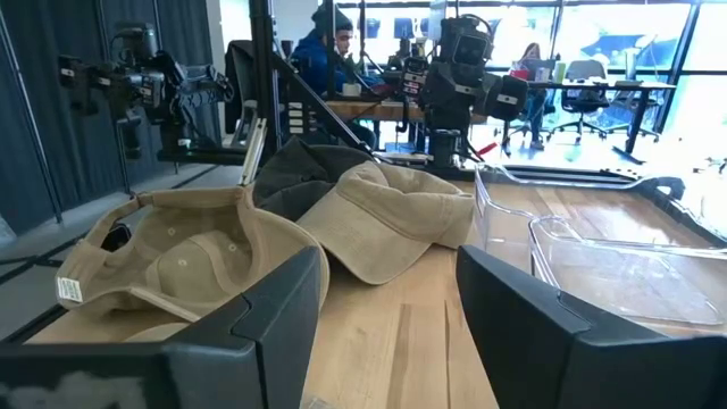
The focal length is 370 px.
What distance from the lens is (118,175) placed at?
2.983 meters

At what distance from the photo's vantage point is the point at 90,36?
2.492 m

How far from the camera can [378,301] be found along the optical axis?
0.381 meters

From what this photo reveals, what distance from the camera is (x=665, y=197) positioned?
0.637 meters

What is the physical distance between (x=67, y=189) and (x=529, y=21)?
4.590 meters

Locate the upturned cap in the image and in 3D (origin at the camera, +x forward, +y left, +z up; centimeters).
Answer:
(182,268), at (38.4, 18.8, -6.6)

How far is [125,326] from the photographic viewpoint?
13.67 inches

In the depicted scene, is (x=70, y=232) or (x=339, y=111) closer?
(x=339, y=111)

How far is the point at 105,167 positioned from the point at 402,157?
9.596 feet

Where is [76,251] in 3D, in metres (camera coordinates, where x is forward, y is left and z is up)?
(0.380, 0.297, -0.048)

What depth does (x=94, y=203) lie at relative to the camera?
2.832 metres

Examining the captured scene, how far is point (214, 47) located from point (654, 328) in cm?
398.6

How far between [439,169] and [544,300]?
69.1 cm

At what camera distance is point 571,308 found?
0.069 metres

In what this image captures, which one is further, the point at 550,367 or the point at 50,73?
the point at 50,73

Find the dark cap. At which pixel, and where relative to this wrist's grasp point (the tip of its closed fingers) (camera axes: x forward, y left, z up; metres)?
(310,168), offset (0.505, 0.097, 0.079)

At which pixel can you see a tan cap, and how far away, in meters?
(398, 228), 0.471 meters

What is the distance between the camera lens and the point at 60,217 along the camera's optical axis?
102.43 inches

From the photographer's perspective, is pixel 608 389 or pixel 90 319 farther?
pixel 90 319

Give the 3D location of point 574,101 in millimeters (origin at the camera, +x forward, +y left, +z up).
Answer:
(4101, -2356, 1158)
